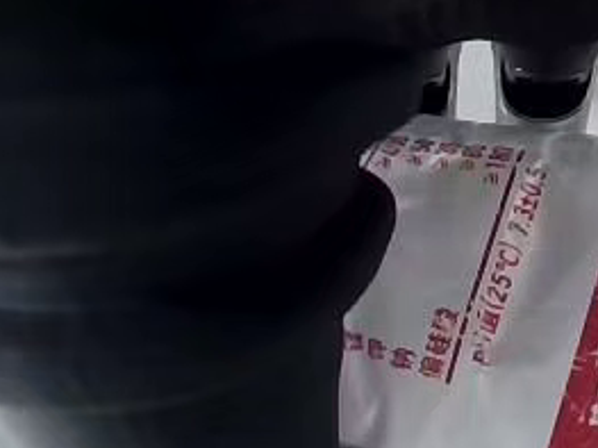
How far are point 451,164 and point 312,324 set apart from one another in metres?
0.04

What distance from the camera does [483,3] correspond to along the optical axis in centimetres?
6.3

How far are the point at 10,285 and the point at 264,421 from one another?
21 mm

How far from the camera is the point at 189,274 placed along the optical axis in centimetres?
5.2

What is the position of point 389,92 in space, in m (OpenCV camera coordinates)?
(0.007, -0.010, 0.055)

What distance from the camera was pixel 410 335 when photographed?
0.269 ft

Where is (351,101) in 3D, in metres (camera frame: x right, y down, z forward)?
(0.004, -0.009, 0.052)

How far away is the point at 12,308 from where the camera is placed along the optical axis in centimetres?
5.4

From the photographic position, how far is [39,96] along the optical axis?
0.148ft

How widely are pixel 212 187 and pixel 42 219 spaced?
1.1cm

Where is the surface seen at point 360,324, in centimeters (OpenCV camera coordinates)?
(0.7, 1.2, 8.5)

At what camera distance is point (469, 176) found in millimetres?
89

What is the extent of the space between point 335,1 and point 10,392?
0.04 meters

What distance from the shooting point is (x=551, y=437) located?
0.232ft

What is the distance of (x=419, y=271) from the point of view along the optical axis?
3.33 inches

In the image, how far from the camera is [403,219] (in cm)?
8.8

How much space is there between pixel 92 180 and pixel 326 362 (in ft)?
0.08
